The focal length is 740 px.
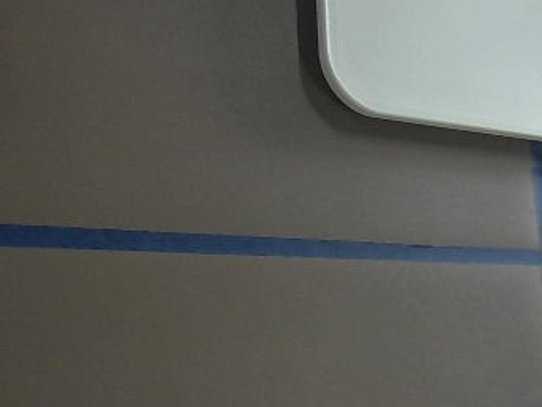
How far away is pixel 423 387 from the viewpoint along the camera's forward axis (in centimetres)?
40.4

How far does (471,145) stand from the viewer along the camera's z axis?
0.455m

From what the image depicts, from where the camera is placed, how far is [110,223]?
1.139 ft

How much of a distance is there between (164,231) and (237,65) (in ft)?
0.322

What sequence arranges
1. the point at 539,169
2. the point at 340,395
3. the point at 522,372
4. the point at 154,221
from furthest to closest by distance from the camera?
the point at 539,169 → the point at 522,372 → the point at 340,395 → the point at 154,221

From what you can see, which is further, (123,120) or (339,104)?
(339,104)

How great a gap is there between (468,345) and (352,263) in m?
0.090

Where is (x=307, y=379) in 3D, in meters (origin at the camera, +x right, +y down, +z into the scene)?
(0.019, 0.090, 0.374)

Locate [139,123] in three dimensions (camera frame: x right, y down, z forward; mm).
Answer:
(-63, -38, 364)

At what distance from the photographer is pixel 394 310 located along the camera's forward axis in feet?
1.332

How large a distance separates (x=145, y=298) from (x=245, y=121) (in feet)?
0.350

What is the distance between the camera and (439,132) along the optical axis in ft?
1.461

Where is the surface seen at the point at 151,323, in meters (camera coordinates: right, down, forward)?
(-0.056, 0.056, 0.345)

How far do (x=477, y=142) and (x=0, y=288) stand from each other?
0.289 metres

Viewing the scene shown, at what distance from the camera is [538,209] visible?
46.9cm

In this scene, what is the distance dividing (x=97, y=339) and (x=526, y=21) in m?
0.346

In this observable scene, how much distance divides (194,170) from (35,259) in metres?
0.088

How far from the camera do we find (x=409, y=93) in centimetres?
43.8

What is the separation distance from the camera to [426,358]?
1.341 feet

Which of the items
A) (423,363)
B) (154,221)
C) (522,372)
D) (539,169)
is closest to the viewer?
(154,221)

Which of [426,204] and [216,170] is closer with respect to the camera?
[216,170]

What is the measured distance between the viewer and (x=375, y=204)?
415mm

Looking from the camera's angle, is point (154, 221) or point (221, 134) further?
point (221, 134)
